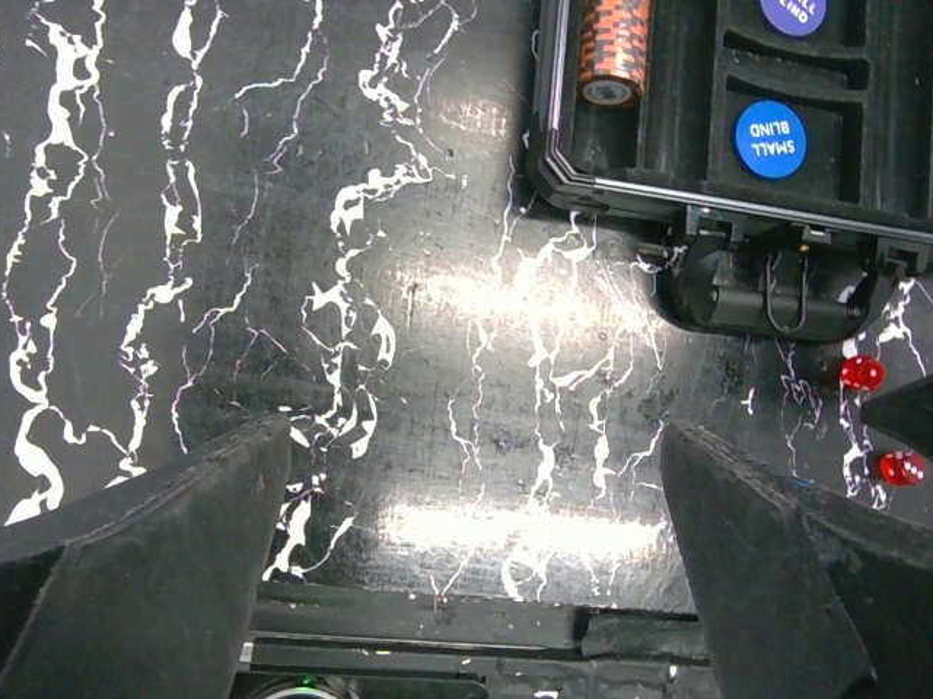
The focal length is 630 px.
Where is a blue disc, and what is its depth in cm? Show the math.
Position in the image: (770, 134)
Opposite edges: (771, 101), (771, 178)
Size in pixels = 178 - 101 = 77 px
Real size: about 4.8 cm
Distance from the camera = focal length * real size / size in pixels = 630 * 4.8 / 77 = 39.3 cm
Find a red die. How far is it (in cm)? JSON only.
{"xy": [904, 472], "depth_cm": 39.0}
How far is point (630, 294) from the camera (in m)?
0.377
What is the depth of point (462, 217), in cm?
36.0
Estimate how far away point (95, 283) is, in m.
0.322
